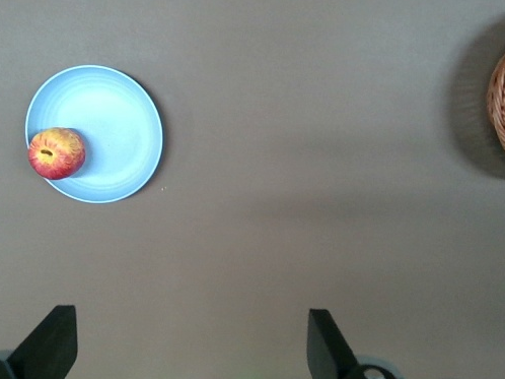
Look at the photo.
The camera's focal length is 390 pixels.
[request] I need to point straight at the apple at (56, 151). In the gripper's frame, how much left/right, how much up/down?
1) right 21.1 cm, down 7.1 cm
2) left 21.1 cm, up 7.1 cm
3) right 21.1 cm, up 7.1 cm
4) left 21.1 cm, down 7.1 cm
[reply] 2)
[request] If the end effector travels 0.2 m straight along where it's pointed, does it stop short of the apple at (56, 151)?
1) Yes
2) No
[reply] 1)
